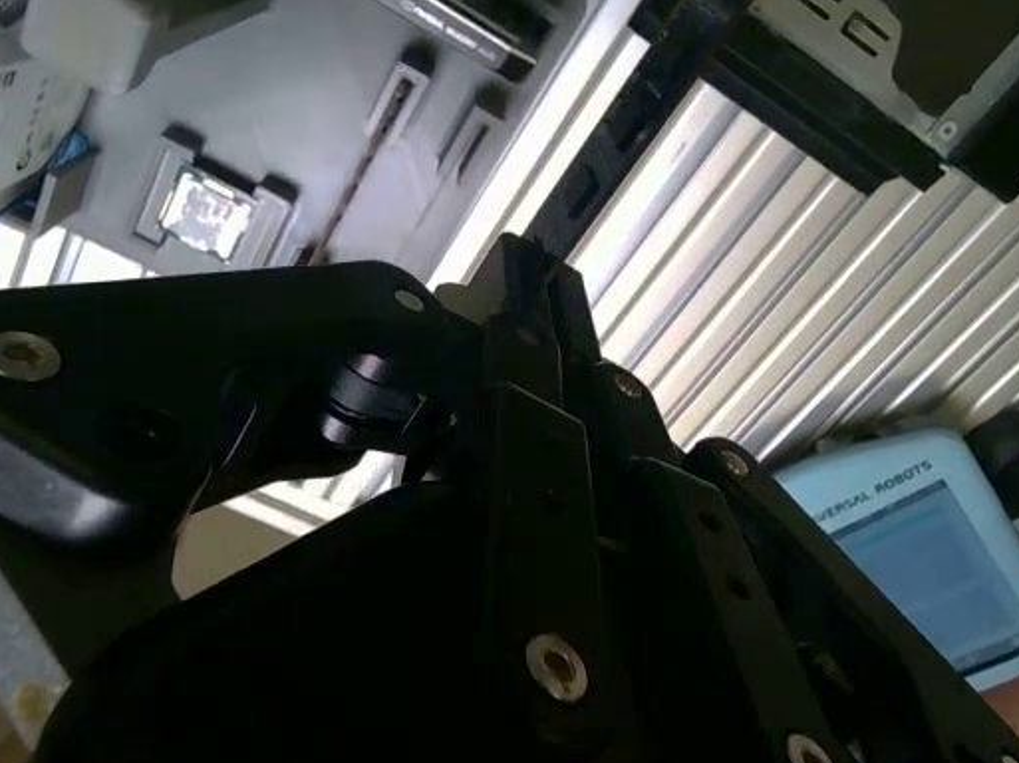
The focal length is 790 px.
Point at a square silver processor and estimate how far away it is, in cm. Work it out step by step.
Location: (207, 213)
Opposite edges: (169, 196), (246, 234)
Span in pixels = sqrt((246 - 169)^2 + (234 - 196)^2) = 86 px
Physical span: about 3.7 cm
Depth = focal length * physical span / span in pixels = 790 * 3.7 / 86 = 34.0 cm
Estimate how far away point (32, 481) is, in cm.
6.5
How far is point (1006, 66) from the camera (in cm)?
18.5
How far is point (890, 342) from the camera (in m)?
0.41
